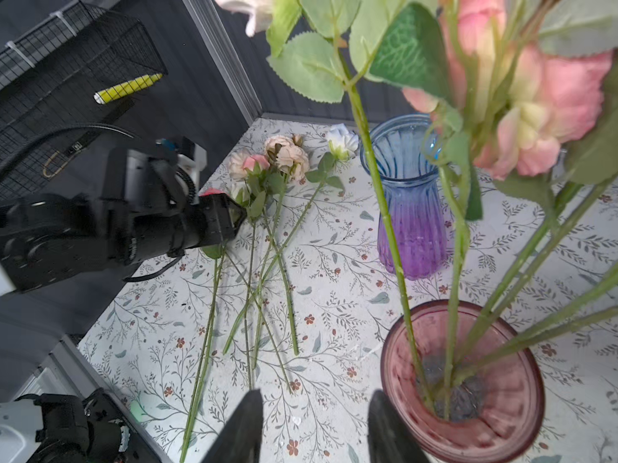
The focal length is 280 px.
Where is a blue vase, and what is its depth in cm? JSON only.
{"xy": [409, 210], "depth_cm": 33.8}
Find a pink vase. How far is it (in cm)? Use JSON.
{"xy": [490, 430], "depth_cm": 17.9}
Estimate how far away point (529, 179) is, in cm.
13.6
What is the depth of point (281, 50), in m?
0.158
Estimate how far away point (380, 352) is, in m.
0.416
